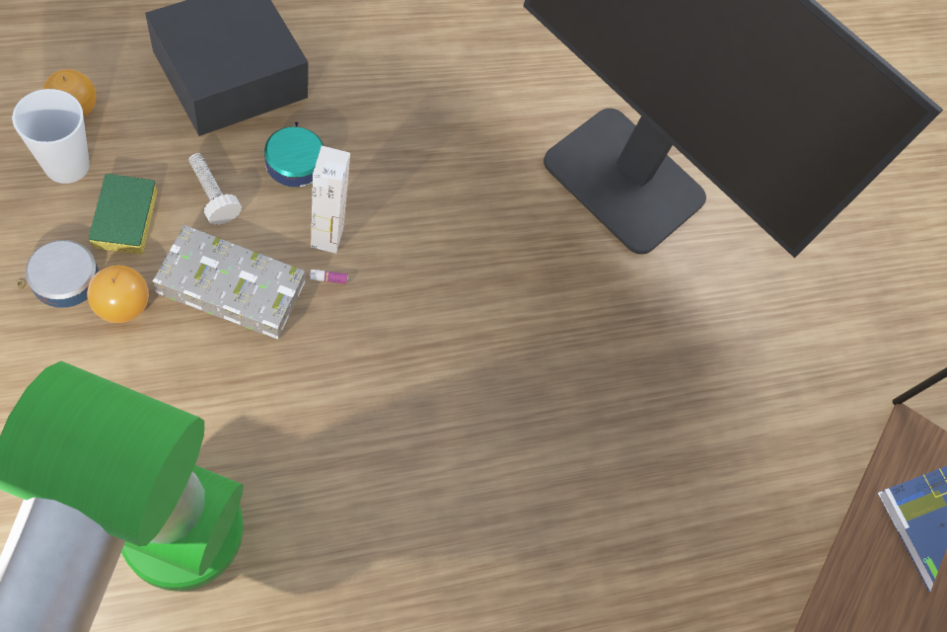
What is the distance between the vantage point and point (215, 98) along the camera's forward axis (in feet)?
4.362

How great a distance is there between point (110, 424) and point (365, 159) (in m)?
0.780

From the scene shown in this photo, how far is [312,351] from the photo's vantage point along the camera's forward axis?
50.38 inches

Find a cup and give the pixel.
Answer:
(53, 124)

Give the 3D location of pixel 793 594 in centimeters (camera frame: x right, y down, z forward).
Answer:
(41.5, 36.2, 125.1)

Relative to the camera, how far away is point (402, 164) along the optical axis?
1.423 m

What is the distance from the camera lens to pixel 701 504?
1282mm

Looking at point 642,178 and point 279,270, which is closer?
point 279,270

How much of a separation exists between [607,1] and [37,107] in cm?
75.8

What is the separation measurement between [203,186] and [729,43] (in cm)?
71.3

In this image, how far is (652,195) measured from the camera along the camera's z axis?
1463 millimetres

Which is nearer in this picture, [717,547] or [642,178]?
[717,547]

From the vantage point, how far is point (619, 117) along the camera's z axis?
1514mm

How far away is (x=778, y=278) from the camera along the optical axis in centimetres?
145.0

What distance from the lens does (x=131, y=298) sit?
1.207 m

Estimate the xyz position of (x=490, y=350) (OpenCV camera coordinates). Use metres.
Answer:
(0.024, 0.047, 1.323)

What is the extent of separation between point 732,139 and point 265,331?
2.154 ft

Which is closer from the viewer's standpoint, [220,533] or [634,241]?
[220,533]
